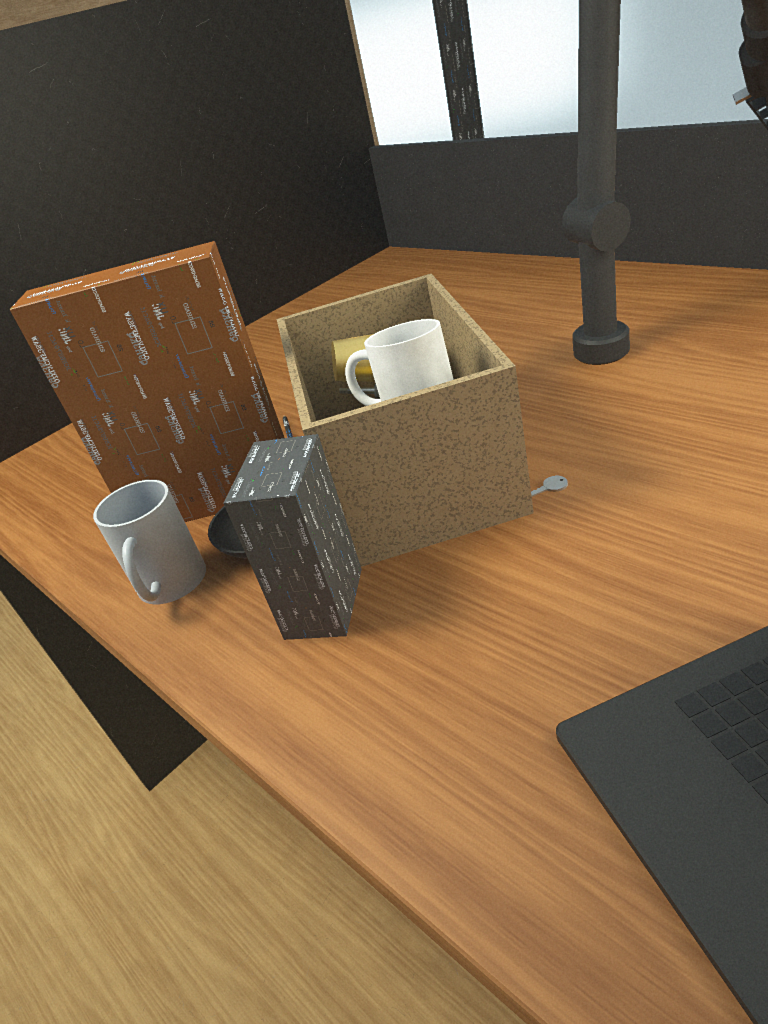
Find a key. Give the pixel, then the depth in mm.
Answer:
(551, 485), 770 mm

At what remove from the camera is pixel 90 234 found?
1137 mm

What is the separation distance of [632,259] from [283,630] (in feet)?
3.042

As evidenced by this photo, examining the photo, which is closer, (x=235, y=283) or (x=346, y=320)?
(x=346, y=320)

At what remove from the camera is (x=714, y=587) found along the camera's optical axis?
2.006ft

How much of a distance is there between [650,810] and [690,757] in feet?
0.162

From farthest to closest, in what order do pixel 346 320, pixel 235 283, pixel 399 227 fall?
pixel 399 227 > pixel 235 283 > pixel 346 320

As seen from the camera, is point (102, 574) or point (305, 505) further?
point (102, 574)

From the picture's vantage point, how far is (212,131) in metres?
1.231

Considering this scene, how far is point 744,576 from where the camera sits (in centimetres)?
61.4

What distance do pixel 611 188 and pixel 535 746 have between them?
657 millimetres

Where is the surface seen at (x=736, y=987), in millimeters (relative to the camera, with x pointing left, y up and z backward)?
(-186, -251, -378)

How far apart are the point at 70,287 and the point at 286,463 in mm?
322

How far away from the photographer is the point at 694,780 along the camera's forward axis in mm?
470

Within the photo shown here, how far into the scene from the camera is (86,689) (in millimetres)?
1367

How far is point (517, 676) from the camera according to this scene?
583 millimetres

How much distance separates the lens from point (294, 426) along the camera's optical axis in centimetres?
101.5

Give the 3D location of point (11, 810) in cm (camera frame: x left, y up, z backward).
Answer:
(82.9, -66.5, -159.3)
